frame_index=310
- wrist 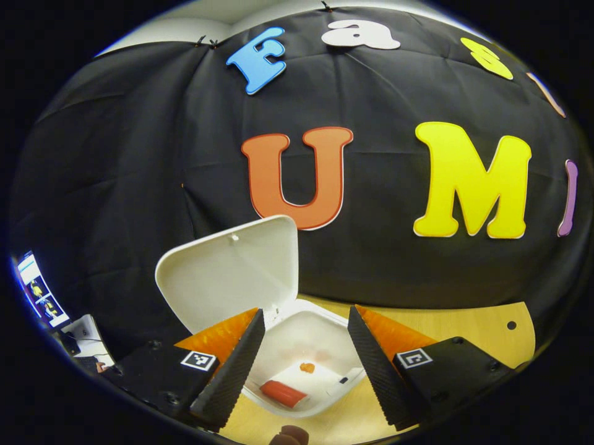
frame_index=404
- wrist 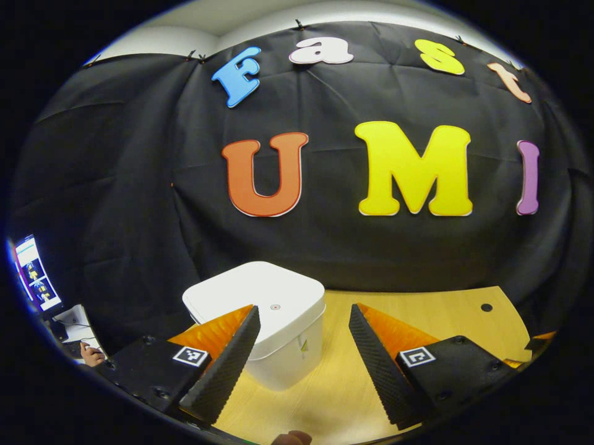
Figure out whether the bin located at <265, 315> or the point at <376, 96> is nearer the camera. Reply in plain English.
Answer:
Pretty sure it's the bin located at <265, 315>.
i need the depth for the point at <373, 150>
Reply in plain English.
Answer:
Approximately 46.4 cm.
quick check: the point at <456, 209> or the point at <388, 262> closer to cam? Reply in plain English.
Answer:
I'd say the point at <456, 209>.
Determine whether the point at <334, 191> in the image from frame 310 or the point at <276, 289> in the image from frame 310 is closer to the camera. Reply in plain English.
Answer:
It looks like the point at <276, 289> in the image from frame 310 is nearer.
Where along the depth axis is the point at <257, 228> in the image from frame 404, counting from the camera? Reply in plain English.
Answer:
Looks like 63.3 cm.
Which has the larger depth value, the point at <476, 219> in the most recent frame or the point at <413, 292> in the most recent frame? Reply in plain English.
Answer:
The point at <413, 292> in the most recent frame.
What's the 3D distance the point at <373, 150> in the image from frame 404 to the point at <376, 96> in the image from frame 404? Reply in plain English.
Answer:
About 20.7 cm, straight-line.
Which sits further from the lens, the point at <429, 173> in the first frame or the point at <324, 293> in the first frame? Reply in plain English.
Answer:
The point at <324, 293> in the first frame, by depth.
